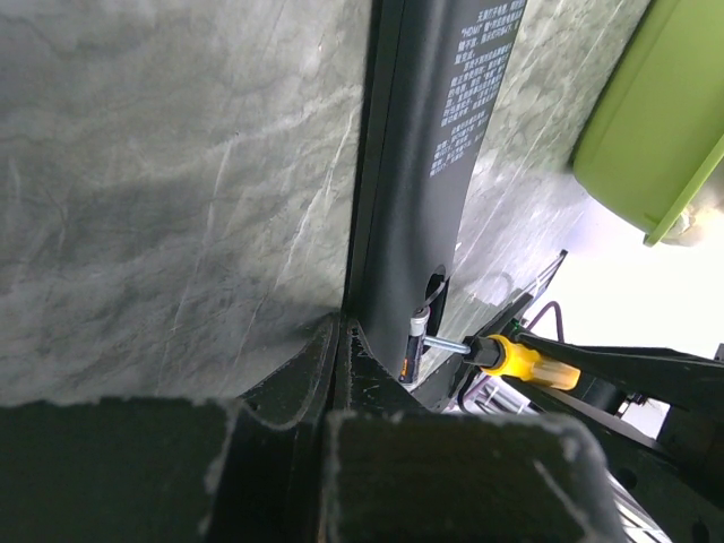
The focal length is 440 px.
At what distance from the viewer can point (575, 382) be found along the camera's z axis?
0.680 feet

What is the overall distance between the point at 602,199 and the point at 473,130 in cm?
23.8

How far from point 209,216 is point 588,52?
8.85 inches

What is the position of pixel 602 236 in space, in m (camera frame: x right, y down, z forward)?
(0.376, -0.058, 0.683)

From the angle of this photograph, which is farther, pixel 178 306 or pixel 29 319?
pixel 178 306

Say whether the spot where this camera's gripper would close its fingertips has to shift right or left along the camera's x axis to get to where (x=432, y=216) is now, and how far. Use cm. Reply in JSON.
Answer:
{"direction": "right", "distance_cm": 2.9}

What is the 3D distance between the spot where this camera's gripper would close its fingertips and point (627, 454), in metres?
0.127

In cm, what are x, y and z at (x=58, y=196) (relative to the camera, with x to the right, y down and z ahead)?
(-4.1, -1.1, 6.0)

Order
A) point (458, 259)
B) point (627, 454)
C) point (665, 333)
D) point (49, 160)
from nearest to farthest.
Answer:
point (49, 160)
point (627, 454)
point (458, 259)
point (665, 333)

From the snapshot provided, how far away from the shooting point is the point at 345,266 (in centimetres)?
13.8

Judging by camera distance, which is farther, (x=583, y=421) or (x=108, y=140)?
(x=583, y=421)

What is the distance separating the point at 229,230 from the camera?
89 millimetres

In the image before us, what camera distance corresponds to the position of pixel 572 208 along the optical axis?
498 millimetres

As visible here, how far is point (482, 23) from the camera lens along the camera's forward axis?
10.7 centimetres

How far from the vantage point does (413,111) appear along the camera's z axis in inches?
4.03

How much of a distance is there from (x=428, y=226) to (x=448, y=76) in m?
0.049

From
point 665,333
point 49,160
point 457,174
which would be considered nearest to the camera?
point 49,160

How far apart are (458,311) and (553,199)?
141 mm

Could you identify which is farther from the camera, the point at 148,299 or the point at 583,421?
the point at 583,421

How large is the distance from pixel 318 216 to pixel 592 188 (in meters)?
0.284

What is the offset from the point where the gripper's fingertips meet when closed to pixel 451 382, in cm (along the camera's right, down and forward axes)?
(9.7, 9.0, 29.0)

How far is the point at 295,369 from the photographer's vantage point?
97mm

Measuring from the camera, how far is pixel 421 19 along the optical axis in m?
0.090

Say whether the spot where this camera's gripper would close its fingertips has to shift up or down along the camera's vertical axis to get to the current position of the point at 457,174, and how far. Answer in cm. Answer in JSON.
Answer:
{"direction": "up", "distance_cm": 5.0}

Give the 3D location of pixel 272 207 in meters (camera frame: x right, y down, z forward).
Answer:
(-0.019, -0.015, 0.096)

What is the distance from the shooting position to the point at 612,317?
2.313 feet

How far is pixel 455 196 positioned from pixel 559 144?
0.170m
